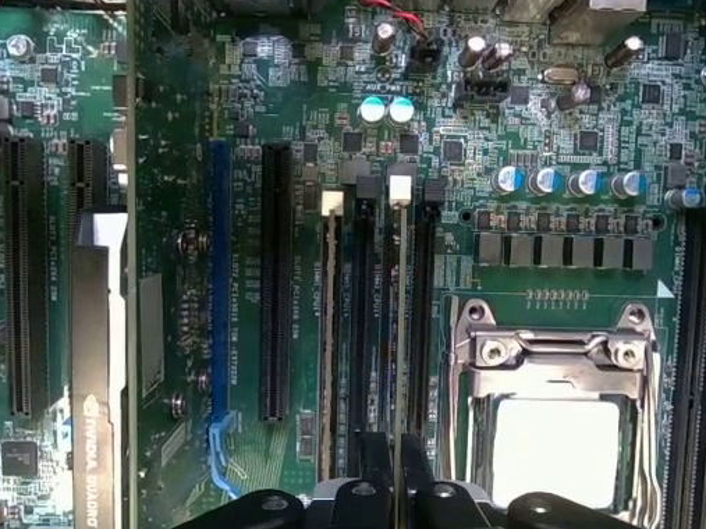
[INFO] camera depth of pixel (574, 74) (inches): 7.2
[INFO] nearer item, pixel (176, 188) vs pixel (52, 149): pixel (176, 188)
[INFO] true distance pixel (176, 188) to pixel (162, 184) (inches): 0.4
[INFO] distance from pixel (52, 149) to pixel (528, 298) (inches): 6.5
